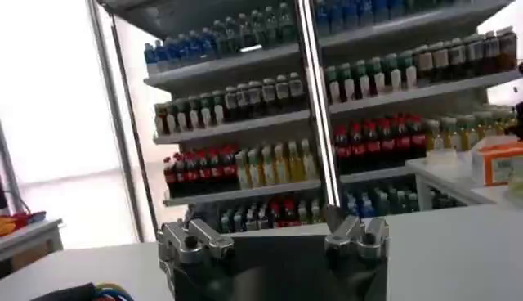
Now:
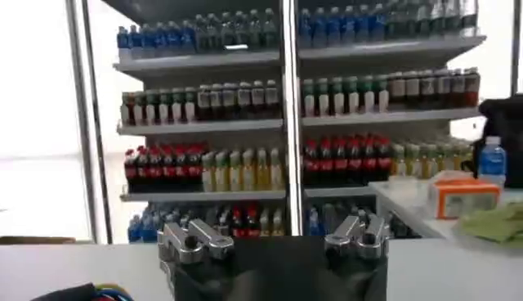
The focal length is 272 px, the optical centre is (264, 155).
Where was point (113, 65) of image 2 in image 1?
[144, 81]
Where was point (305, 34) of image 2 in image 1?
[322, 22]
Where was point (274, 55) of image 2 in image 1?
[294, 47]
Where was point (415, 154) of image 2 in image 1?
[452, 126]
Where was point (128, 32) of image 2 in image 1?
[154, 47]
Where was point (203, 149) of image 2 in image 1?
[235, 148]
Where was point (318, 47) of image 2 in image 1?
[337, 32]
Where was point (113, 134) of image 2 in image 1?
[151, 144]
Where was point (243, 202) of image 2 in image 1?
[279, 195]
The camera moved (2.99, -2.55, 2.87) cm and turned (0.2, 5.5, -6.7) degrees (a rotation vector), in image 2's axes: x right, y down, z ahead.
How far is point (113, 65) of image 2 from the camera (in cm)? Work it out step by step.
Same point in image 1: (144, 81)
Lens distortion: small
With the camera's turn undone = (144, 81) rotated by (-0.2, -5.5, 6.7) degrees = (122, 63)
Shift in x = 122 - 113 = 9 px, too small to triangulate
Depth by eye ≈ 146.4 cm
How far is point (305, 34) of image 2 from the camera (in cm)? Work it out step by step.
Same point in image 1: (322, 22)
Lens distortion: small
With the camera's turn undone = (322, 22) rotated by (-0.2, -5.5, 6.7) degrees = (310, 32)
Shift in x = 310 - 305 = 5 px, too small to triangulate
Depth by eye ≈ 135.2 cm
